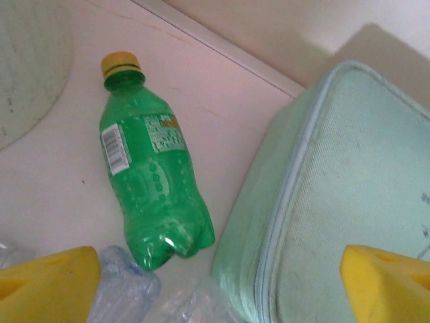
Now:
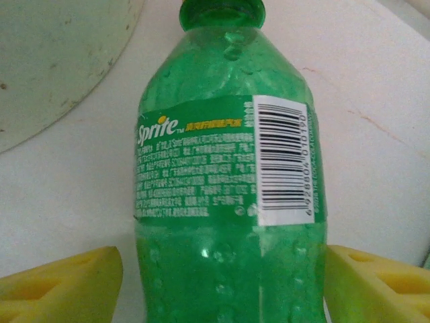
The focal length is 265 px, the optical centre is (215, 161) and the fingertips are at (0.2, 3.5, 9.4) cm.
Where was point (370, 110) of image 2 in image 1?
[208, 105]
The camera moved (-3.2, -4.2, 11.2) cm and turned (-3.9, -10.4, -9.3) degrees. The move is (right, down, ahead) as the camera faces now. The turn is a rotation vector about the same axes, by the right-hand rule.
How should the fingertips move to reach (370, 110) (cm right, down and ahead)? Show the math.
In image 1: (208, 105)
Lens distortion: small
Corrected for the turn = (208, 105) rotated by (3.9, 10.4, 9.3) degrees = (268, 88)
Shift in x = 268 − 370 = -102 px
Pixels from centre = 268 − 215 = 53 px
Depth = (focal length × move right − pixels from centre × move ahead) / shift = (265 × (-3.2) − 53 × 11.2) / (-102) = (-848 − 593.6) / (-102) = -1441.6 / (-102) = 14.1 cm
Right of the camera ≈ 8.4 cm
Down from the camera ≈ -2.7 cm
Offset = (right, down, depth) − fingertips = (8.4, -2.7, 14.1) − (0.2, 3.5, 9.4) = (8.2, -6.2, 4.7) cm
Between the fingers? no
